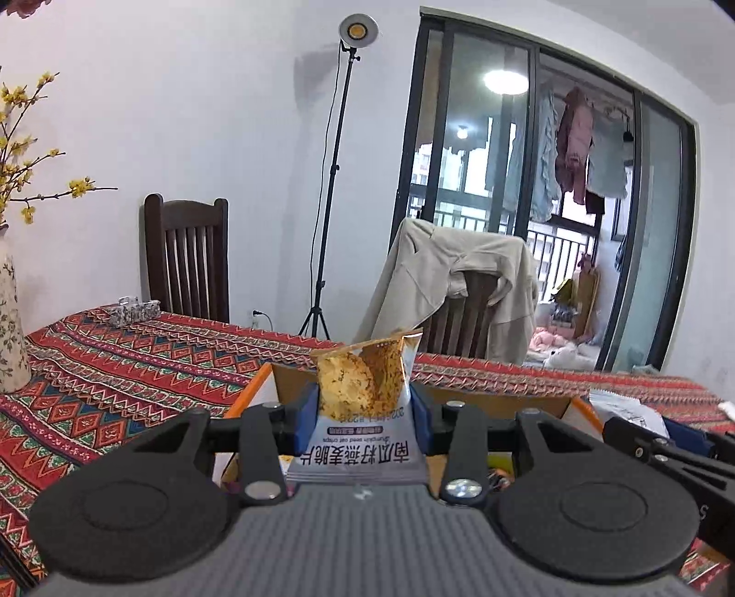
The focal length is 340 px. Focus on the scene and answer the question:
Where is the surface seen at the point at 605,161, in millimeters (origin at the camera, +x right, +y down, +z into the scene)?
(2098, -1255, 2252)

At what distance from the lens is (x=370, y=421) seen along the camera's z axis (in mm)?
123

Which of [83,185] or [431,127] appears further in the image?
[431,127]

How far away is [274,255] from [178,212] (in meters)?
0.974

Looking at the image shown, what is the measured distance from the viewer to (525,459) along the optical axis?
73 millimetres

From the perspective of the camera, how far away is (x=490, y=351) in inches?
42.90

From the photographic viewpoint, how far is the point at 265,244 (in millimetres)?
1537

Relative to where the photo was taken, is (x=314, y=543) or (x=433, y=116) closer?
(x=314, y=543)

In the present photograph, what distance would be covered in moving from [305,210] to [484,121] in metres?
1.191

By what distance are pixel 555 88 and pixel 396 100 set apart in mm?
1655

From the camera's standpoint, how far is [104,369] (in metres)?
0.349

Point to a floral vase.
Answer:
(12, 322)

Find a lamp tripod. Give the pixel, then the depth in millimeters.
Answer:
[322,257], 1619 millimeters

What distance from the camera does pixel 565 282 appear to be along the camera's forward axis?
3.441 meters

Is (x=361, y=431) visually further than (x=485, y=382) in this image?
No

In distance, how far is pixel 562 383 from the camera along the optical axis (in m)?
0.510

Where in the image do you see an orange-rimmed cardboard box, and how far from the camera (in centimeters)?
[255,388], 26.8 centimeters

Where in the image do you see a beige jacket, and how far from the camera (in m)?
(455, 280), 1.081 m

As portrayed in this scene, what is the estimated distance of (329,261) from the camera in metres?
1.713

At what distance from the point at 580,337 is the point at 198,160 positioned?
3865 mm

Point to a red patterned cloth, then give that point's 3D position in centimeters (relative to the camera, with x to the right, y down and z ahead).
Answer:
(115, 368), at (-32.6, 8.1, 35.9)

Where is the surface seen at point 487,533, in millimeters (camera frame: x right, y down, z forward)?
(21, 38, 46)
